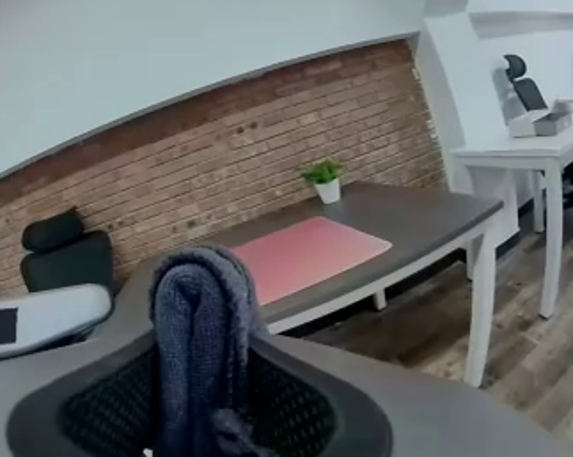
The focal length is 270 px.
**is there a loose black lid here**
No

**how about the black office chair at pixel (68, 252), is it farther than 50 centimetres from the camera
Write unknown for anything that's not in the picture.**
Yes

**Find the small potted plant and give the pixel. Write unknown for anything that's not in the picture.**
(323, 183)

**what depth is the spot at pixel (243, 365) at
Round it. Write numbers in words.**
Nine centimetres

